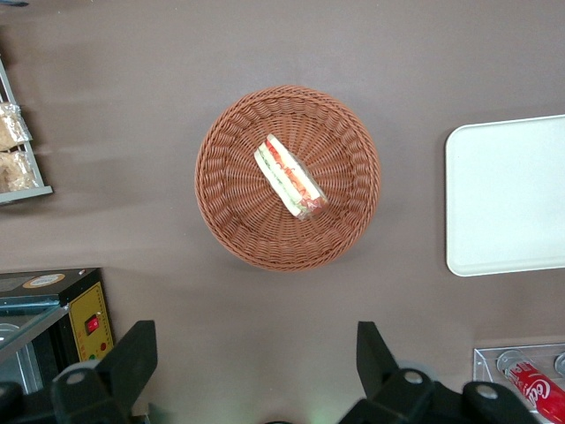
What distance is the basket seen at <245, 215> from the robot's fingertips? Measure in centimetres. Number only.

44.1

